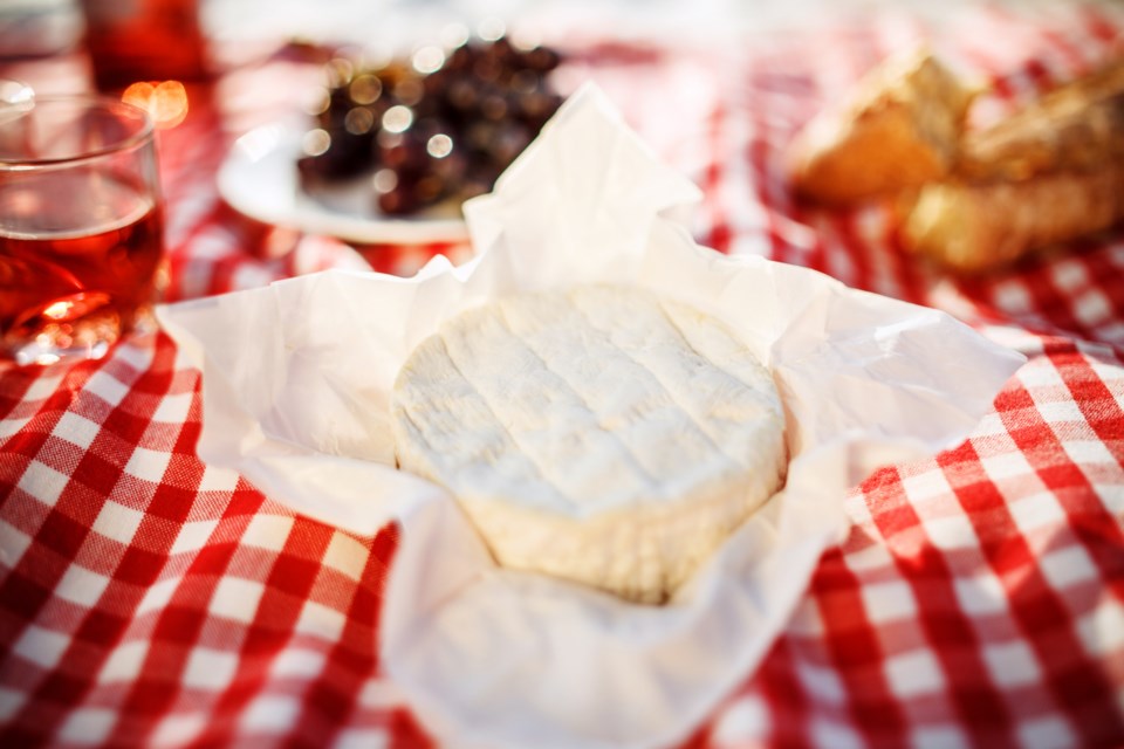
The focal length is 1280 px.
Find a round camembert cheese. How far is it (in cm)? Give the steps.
Position in the image: (595, 433)
Opposite edges: (395, 391), (785, 472)
Apparent size = √((785 - 395)² + (472 - 391)²) = 398 px
Physical size ≈ 11.7 cm
Distance = focal length × physical size / apparent size = 1280 × 11.7 / 398 = 37.6 cm
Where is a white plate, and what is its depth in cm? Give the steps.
Position in the image: (326, 214)
Opposite edges: (223, 163), (464, 240)
Apparent size = √((464 - 223)² + (240 - 163)²) = 253 px
Physical size ≈ 10.4 cm
Distance = focal length × physical size / apparent size = 1280 × 10.4 / 253 = 52.6 cm
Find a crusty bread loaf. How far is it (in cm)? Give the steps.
Position in the image: (883, 132)
Opposite edges: (796, 189), (963, 83)
Apparent size = √((963 - 796)² + (189 - 83)²) = 198 px
Physical size ≈ 8.3 cm
Distance = focal length × physical size / apparent size = 1280 × 8.3 / 198 = 53.7 cm
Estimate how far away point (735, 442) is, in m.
0.37
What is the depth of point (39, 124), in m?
0.47
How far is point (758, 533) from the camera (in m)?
0.36
